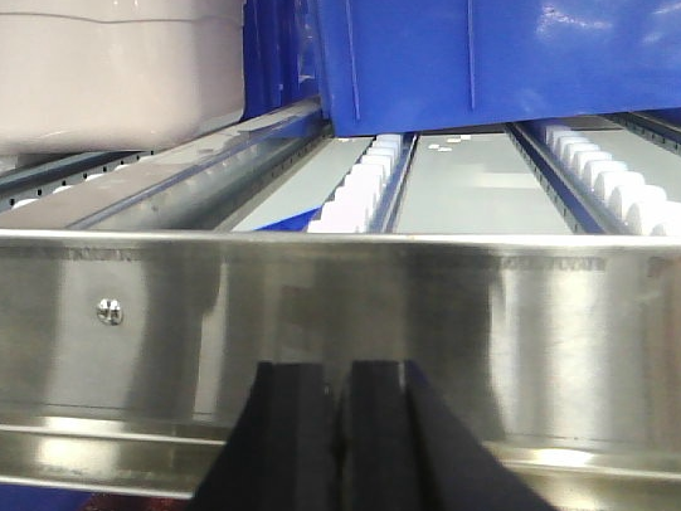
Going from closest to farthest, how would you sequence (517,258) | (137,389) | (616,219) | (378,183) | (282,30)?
(517,258) < (137,389) < (616,219) < (378,183) < (282,30)

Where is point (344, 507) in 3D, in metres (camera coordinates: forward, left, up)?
(0.077, 0.000, -0.031)

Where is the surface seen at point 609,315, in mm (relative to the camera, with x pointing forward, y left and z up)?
(164, -70, -15)

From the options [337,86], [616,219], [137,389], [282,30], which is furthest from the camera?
[282,30]

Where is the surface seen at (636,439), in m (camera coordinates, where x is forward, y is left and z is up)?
(0.174, -0.080, -0.050)

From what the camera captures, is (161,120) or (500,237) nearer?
(500,237)

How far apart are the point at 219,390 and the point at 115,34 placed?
1.189 feet

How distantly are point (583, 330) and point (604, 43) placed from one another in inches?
15.99

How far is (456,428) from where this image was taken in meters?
0.091

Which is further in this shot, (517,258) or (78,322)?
(78,322)

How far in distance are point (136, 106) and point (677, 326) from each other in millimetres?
420

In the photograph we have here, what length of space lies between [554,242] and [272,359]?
8.2 centimetres

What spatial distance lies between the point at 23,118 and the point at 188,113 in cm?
13.8

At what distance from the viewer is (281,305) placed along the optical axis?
0.175 m

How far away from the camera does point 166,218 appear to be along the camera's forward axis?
292 millimetres

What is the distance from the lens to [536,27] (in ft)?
1.621

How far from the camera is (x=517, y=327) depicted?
166mm

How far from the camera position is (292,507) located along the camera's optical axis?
0.073 m

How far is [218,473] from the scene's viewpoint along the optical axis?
0.082m

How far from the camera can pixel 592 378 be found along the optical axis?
16.9 cm

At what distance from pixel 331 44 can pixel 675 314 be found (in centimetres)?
40.0

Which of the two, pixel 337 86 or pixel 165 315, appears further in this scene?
pixel 337 86

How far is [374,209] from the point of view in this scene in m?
0.349
